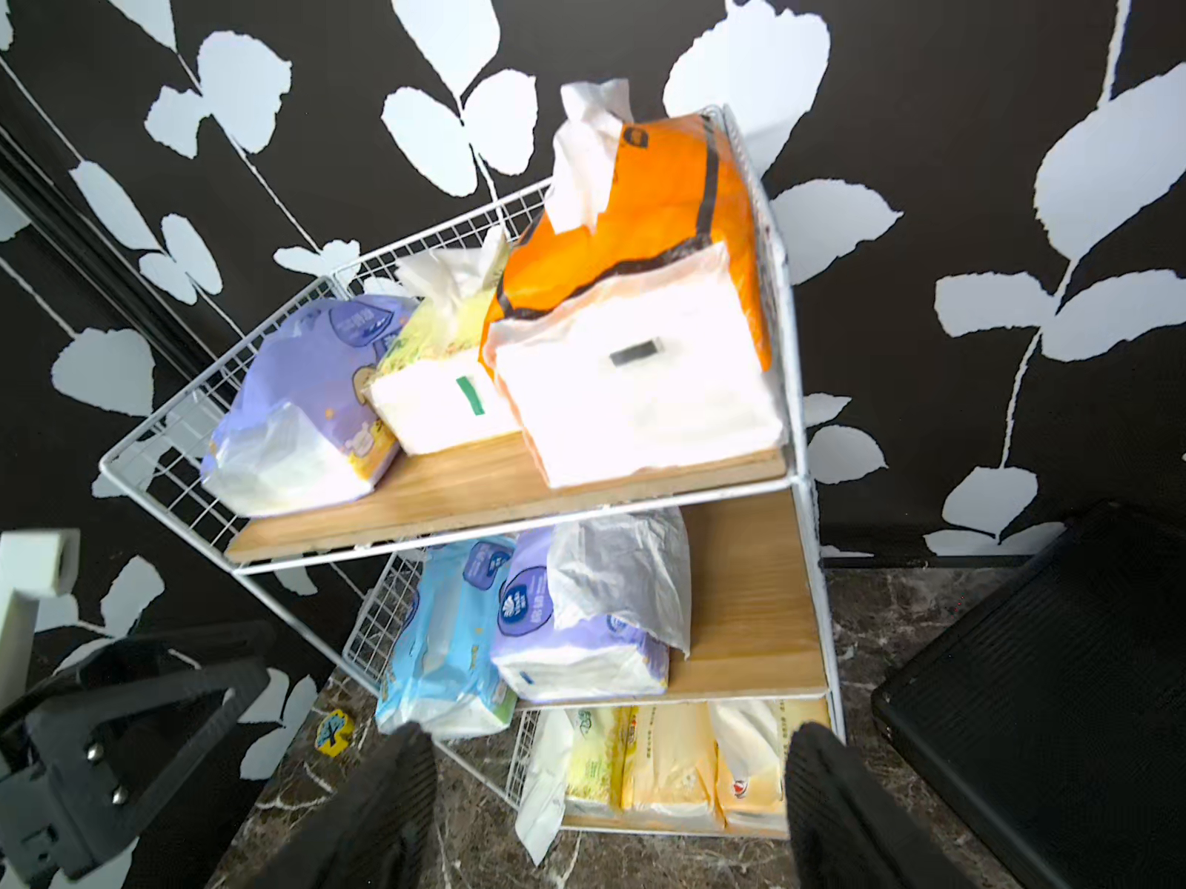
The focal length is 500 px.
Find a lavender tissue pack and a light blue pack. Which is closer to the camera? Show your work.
Lavender tissue pack: at (301, 442), depth ≈ 22.7 cm
Light blue pack: at (444, 690), depth ≈ 30.3 cm
Depths: 22.7 < 30.3
Answer: lavender tissue pack
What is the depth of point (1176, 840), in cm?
31.0
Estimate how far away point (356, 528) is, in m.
0.24
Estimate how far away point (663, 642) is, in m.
0.29
